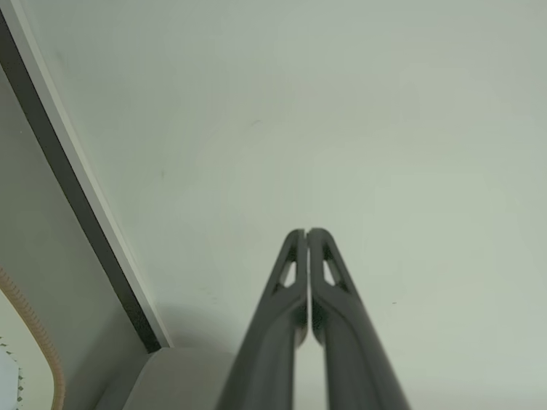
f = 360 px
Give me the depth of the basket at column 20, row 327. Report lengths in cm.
41.4 centimeters
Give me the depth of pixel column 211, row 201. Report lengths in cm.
64.4 centimeters
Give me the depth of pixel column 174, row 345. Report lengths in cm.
87.7 centimeters
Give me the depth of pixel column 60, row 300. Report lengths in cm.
64.8 centimeters
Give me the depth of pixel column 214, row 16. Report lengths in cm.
48.7 centimeters
